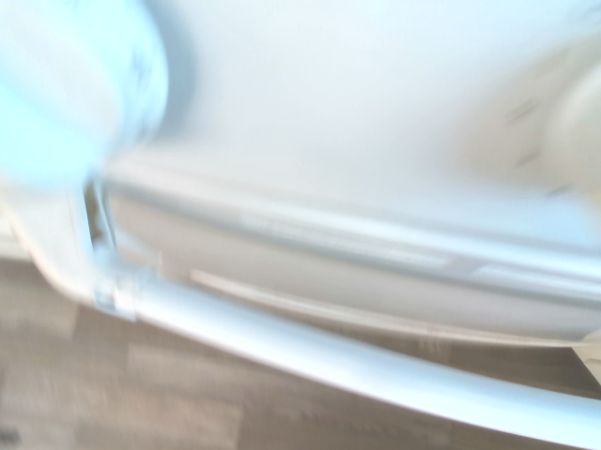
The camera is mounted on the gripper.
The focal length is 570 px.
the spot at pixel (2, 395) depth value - 1.043 metres
